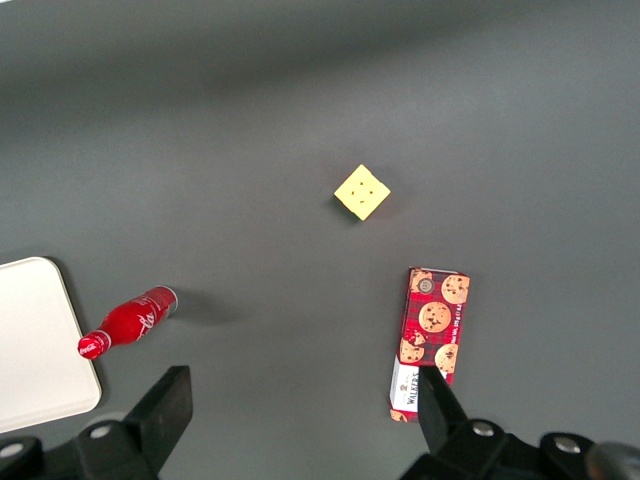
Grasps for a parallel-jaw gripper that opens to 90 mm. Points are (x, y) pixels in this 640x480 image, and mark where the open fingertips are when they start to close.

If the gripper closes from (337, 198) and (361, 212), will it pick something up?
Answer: No

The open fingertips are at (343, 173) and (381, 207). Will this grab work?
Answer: Yes

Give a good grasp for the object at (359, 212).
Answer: [[341, 174], [379, 210]]

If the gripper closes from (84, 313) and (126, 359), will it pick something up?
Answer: Yes

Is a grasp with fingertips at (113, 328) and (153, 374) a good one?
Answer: No

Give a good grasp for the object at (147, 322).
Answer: [[97, 318], [121, 351]]

